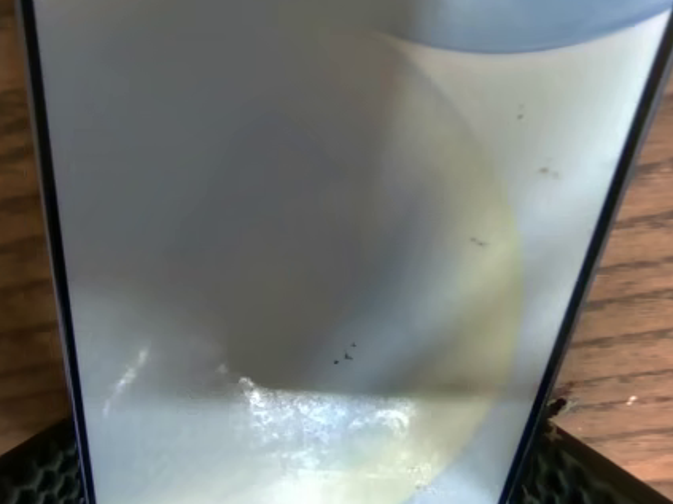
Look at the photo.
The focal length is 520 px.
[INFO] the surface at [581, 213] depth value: 7.1 centimeters.
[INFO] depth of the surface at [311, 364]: 7.6 centimeters.
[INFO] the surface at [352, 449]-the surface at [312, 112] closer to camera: The surface at [312, 112].
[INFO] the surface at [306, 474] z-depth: 8.5 centimeters.
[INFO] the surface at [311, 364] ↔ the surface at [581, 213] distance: 4.2 centimeters.
